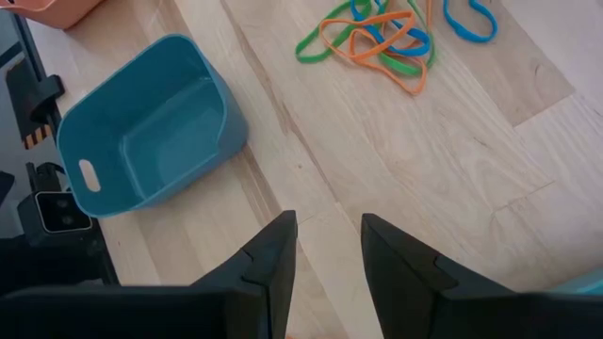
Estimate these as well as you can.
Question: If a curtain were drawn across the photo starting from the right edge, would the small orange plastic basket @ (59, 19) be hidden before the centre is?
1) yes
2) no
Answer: 2

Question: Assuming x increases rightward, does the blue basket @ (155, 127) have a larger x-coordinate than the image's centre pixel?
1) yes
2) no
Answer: 2

